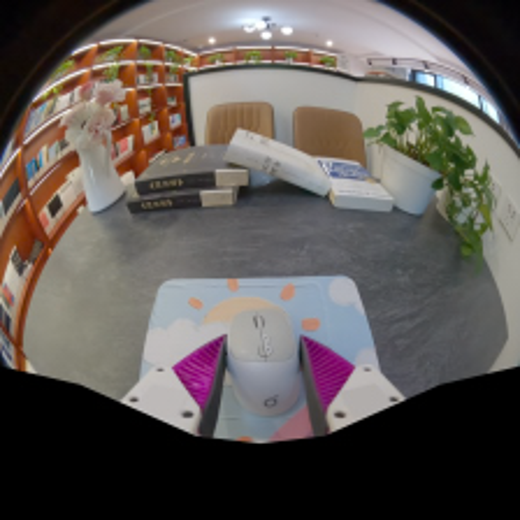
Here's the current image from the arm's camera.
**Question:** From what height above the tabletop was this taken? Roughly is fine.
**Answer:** 20 cm.

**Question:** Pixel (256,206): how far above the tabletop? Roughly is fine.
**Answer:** 0 cm.

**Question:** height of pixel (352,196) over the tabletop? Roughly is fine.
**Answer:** 3 cm.

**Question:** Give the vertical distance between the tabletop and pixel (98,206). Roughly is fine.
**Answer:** 2 cm.

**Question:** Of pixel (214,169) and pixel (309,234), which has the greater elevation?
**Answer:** Pixel (214,169).

